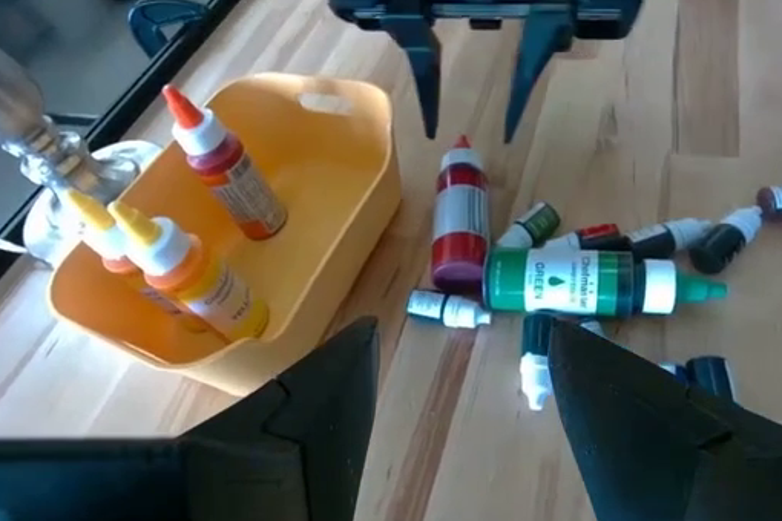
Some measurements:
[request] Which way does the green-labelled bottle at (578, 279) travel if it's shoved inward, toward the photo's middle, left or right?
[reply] left
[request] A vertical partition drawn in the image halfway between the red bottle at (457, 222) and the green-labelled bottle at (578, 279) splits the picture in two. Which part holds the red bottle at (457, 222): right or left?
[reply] left
